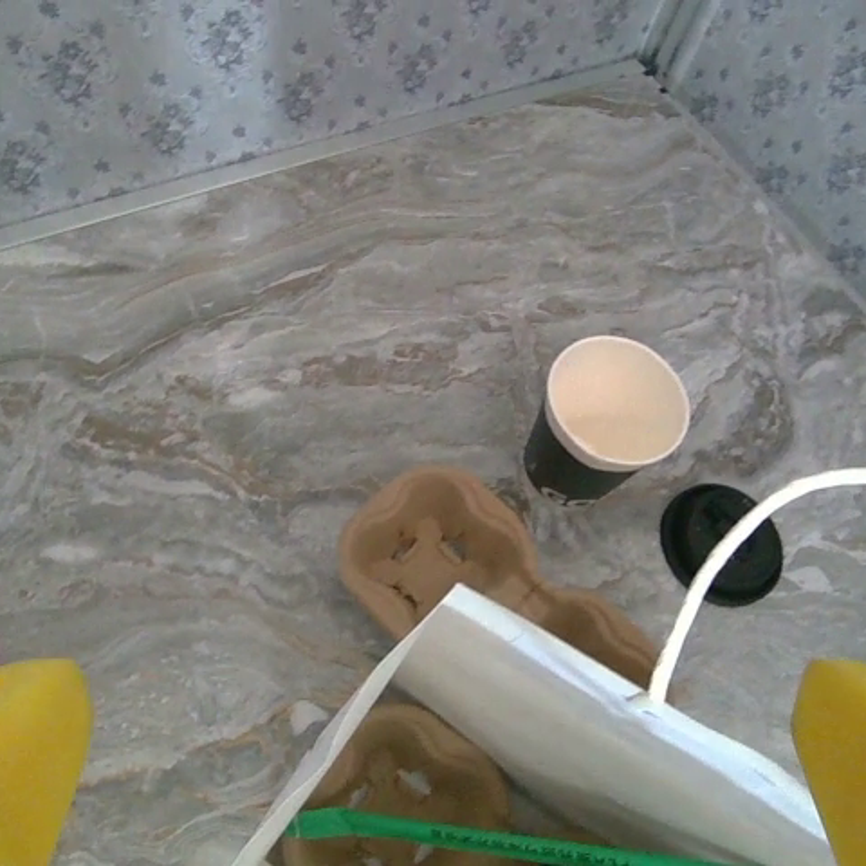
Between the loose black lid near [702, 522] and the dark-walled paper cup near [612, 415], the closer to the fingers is the dark-walled paper cup.
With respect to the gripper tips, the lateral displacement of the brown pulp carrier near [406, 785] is 1.8 cm to the left.
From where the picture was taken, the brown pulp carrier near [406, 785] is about 40.3 cm away.
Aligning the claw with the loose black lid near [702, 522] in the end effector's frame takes 18.5 cm to the right and 19.7 cm down.
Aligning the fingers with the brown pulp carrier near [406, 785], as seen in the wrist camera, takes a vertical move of 28.4 cm down.
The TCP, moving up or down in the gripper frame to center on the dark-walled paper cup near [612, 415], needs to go 9.8 cm down.
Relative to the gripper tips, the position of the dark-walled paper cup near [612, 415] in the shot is higher.
